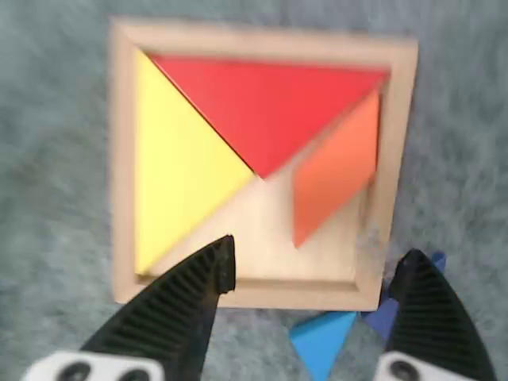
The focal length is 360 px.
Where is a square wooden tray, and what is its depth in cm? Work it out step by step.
Location: (262, 32)
Edges: (110, 159), (399, 173)
Span in pixels = √((399 − 110)² + (173 − 159)²) = 289 px
Physical span ≈ 12.9 cm
Distance = focal length × physical span ÷ span in pixels = 360 × 12.9 ÷ 289 = 16.1 cm
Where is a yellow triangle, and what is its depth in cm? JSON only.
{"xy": [178, 175], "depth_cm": 16.2}
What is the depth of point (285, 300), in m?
0.174
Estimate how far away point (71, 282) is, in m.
0.178
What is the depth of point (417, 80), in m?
0.158
